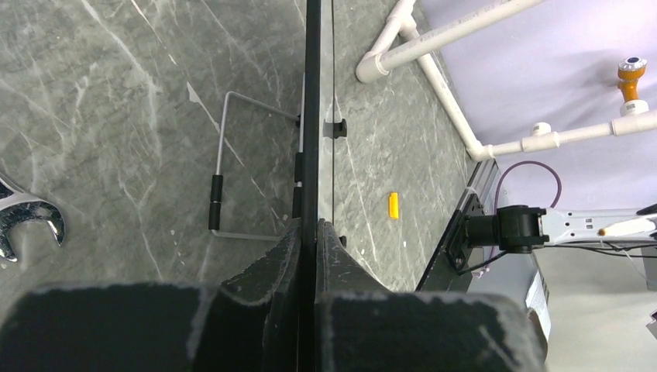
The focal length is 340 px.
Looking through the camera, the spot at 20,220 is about 23 cm away.
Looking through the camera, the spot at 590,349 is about 122 cm away.
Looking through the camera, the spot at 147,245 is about 29 cm away.
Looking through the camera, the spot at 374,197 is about 51 cm away.
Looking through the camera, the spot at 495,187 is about 86 cm away.
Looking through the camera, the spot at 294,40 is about 44 cm away.
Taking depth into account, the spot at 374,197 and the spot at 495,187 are 51 cm apart.
